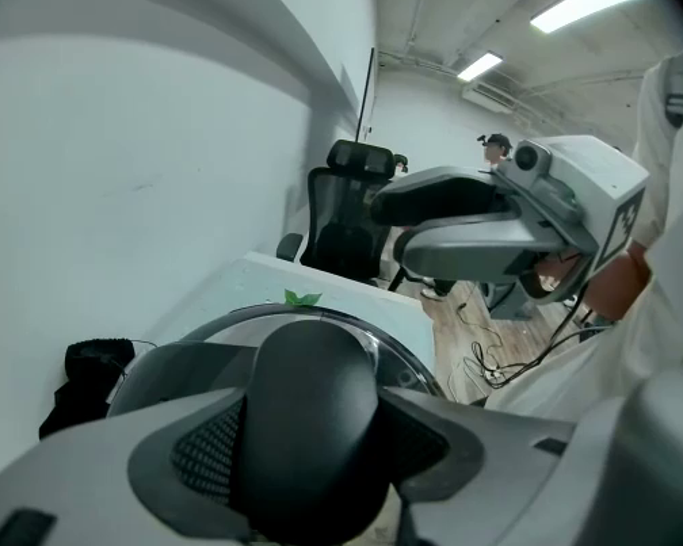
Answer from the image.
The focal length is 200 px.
Query: Estimate the distance from the camera to the spot at (430, 412). Use millimetres. Reply in plain English.
Result: Around 74 mm.
Query: Compared with the spot at (450, 294), is the spot at (254, 428) closer to the camera?
Result: yes
Query: Tell me how far into the scene the spot at (409, 263) sits, measured from the camera. Use millimetres. Reply in plain English.
Result: 102 mm or so.
